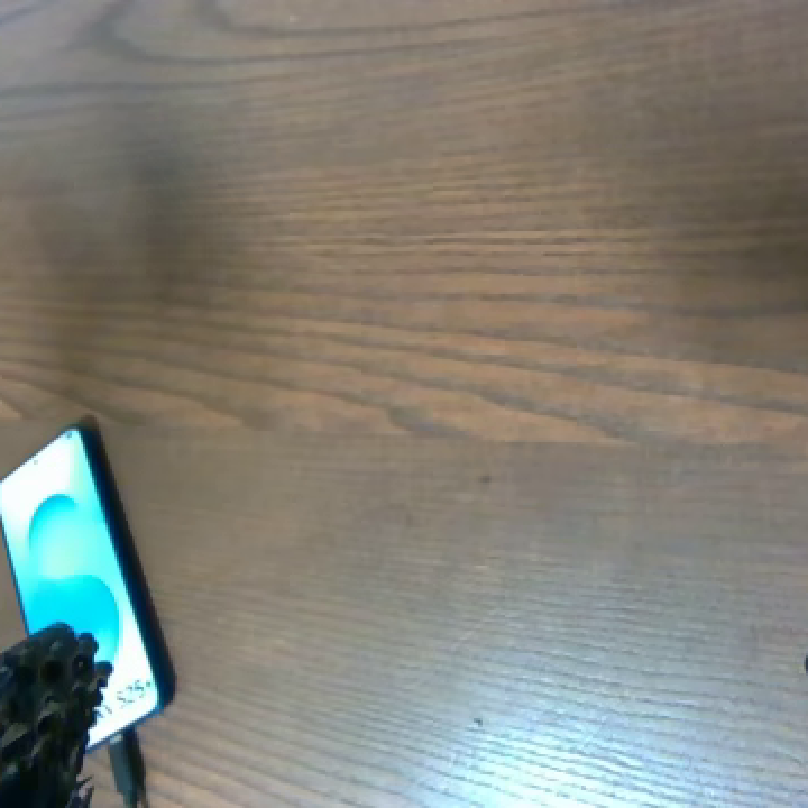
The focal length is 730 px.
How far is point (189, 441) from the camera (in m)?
0.37
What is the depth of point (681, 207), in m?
0.29
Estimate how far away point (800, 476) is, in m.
0.26
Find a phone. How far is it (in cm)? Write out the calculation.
Pixel: (77, 571)
Endpoints: (38, 454), (125, 728)
Apparent size = sqrt((125 - 38)^2 + (728 - 454)^2) = 287 px
Real size: about 15.3 cm
Distance from the camera = focal length * real size / apparent size = 730 * 15.3 / 287 = 38.9 cm
